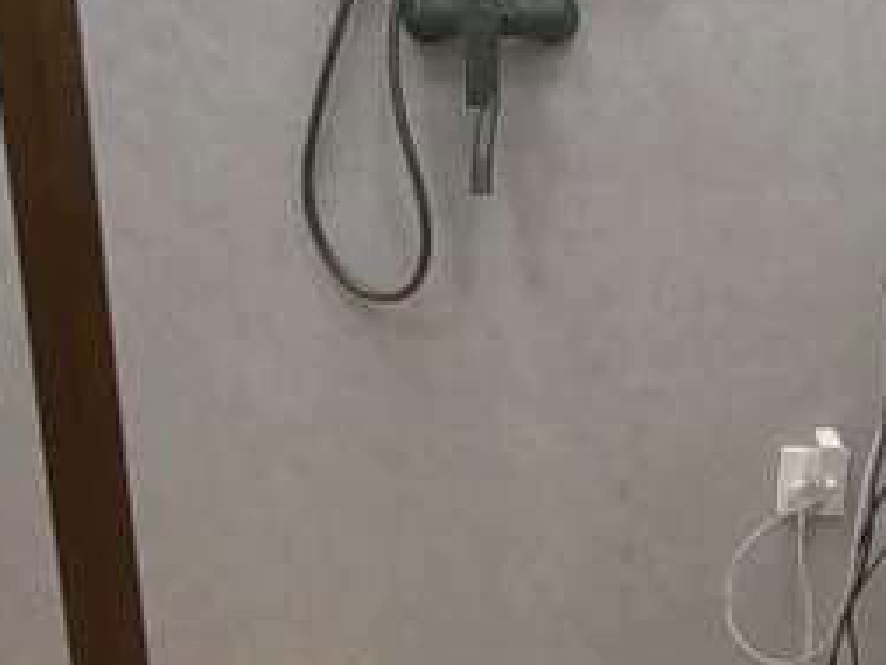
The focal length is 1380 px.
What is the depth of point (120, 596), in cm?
91.5
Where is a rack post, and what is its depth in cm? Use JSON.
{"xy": [26, 120], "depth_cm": 81.3}
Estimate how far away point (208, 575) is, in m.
1.773
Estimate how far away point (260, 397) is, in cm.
169.9
